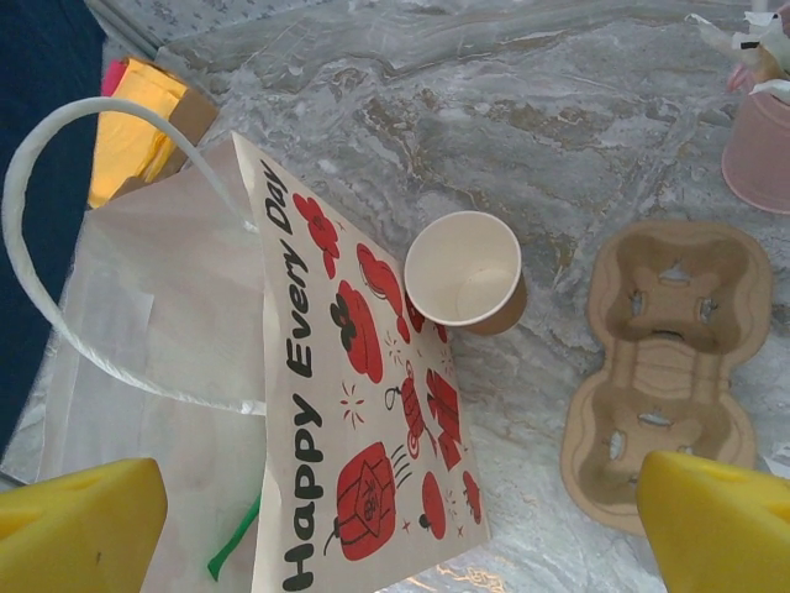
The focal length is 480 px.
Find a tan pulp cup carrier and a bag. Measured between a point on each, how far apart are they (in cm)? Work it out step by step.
Tan pulp cup carrier: pixel (679, 305), depth ≈ 36.0 cm
Bag: pixel (372, 500), depth ≈ 21.8 cm
Gap in the image plane ≈ 24.0 cm
Depth gap = 36.0 − 21.8 = 14.2 cm
Straight-line distance = √(gap in the image plane² + depth gap²) = √(24.0² + 14.2²) = 27.9 cm
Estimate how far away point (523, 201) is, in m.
0.443
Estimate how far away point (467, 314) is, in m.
0.431
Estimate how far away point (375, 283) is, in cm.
31.4
